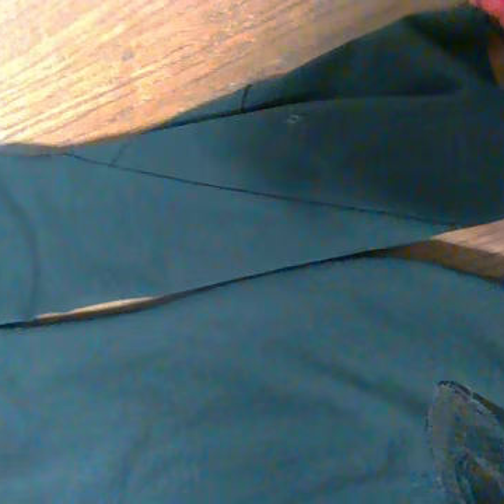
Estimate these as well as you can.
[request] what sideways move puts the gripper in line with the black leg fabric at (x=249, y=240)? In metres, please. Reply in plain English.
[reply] The left/right gap between the gripper fingers and the black leg fabric at (x=249, y=240) measures 0.021 metres right.
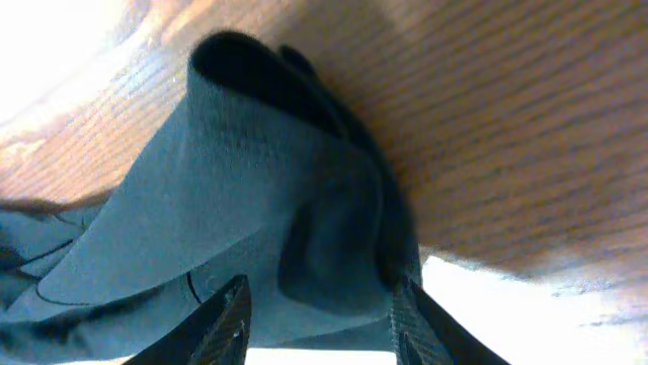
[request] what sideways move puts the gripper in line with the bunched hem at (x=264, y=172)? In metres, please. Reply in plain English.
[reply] The left/right gap between the gripper fingers and the bunched hem at (x=264, y=172) measures 0.013 metres left.
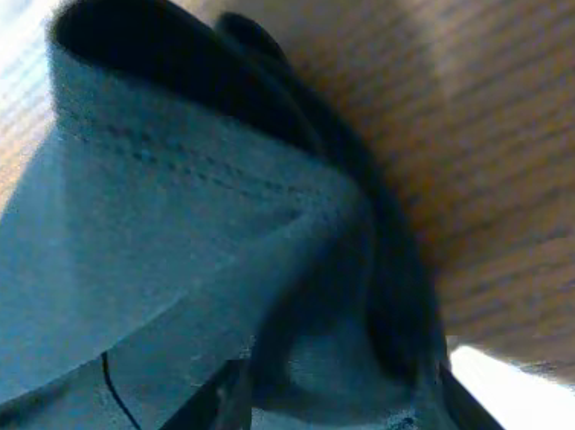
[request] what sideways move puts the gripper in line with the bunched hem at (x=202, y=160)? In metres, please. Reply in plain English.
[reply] The left/right gap between the gripper fingers and the bunched hem at (x=202, y=160) measures 0.020 metres left.
